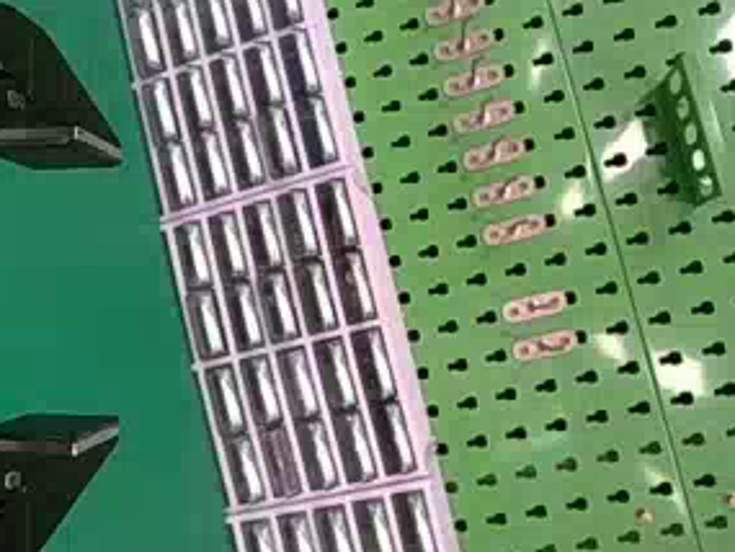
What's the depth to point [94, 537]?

15.9 in

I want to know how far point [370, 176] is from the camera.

28.9 in

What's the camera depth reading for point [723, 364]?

25.7 in

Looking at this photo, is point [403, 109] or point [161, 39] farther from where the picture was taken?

Point [403, 109]

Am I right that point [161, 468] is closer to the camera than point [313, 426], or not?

Yes

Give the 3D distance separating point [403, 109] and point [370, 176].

3.8 in

